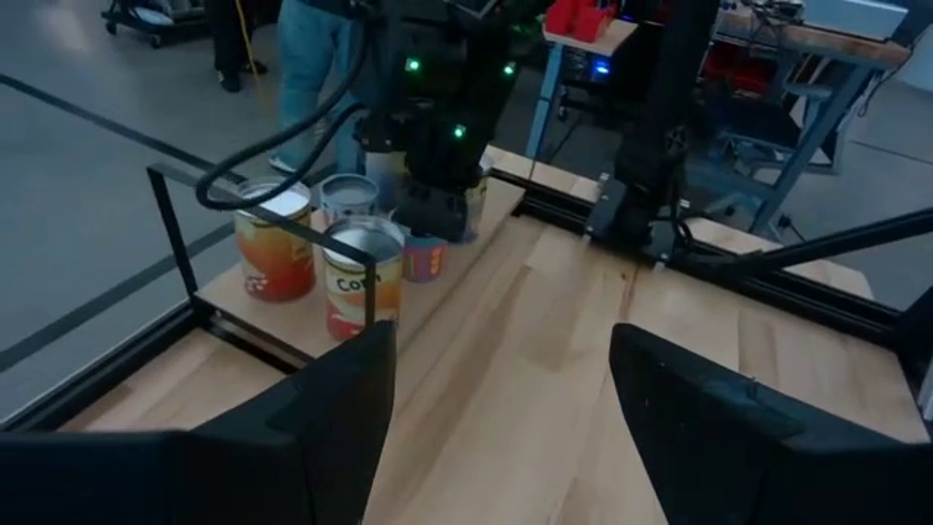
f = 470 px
1. can u tell if the light wooden board at 289,320 is left or right of gripper
left
2. How far does the hand need to go straight ahead to be even with the can at 277,264? No need to be exact.
12 inches
3. Left or right of the claw is the can at 277,264?
left
